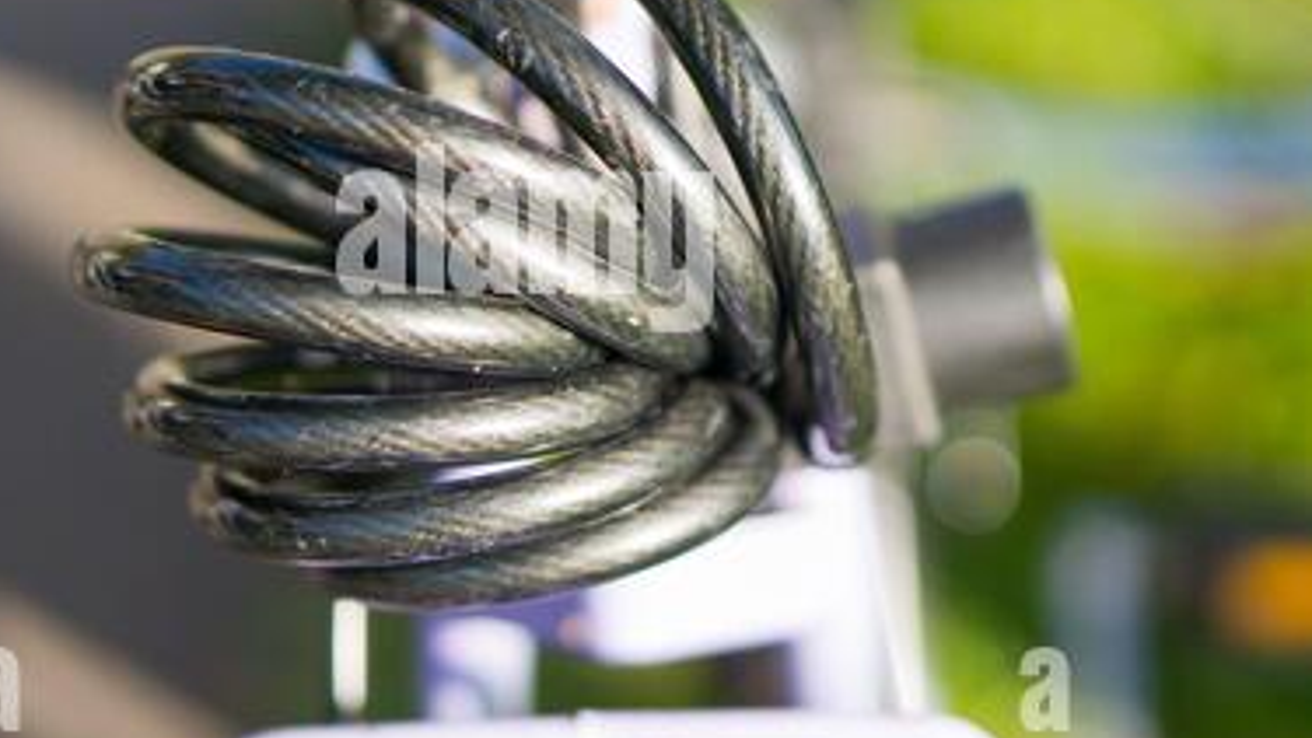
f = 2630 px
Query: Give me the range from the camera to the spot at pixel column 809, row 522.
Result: Looks like 52.2 cm.
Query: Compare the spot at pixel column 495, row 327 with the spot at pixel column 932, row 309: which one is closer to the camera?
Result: The closer one is the spot at pixel column 495, row 327.
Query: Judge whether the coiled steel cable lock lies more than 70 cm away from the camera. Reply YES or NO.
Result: NO
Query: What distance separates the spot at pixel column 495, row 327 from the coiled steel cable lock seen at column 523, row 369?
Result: Straight line: 0.9 cm.
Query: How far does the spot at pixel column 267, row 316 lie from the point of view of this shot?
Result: Its depth is about 40.0 cm.
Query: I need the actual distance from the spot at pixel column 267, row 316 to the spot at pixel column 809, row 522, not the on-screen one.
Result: Roughly 16.0 cm.
